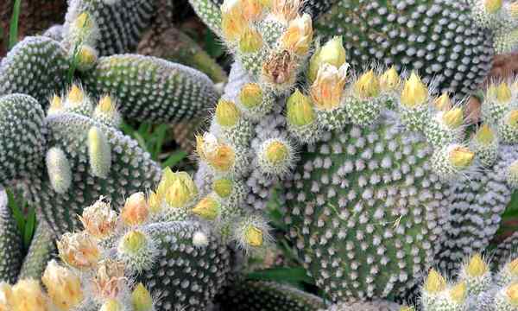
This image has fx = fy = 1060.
What would you say the width of the elongated cactus segment near 152,87 is? Reply in plain English.
Answer:
The breadth of the elongated cactus segment near 152,87 is about 49 millimeters.
What's the biggest dimension of the elongated cactus segment near 152,87? Reply in plain English.
Answer:
Measured end to end, the elongated cactus segment near 152,87 is approximately 103 millimeters.
Let's figure out how wide the rounded cactus tip near 98,153 is. Reply in plain English.
Answer:
Measured across, the rounded cactus tip near 98,153 comes to 15 millimeters.
Give your best guess for how wide the yellow flower bud near 329,86 is. Reply in plain English.
Answer:
Measured across, the yellow flower bud near 329,86 comes to 18 millimeters.
Which is further into the scene, the green cactus pad near 366,211 or the elongated cactus segment near 152,87? Reply in plain English.
Answer:
Between the green cactus pad near 366,211 and the elongated cactus segment near 152,87, the object deeper in the scene is the elongated cactus segment.
So how long's the yellow flower bud near 329,86? Reply in plain English.
Answer:
At full length, the yellow flower bud near 329,86 measures close to 27 millimeters.
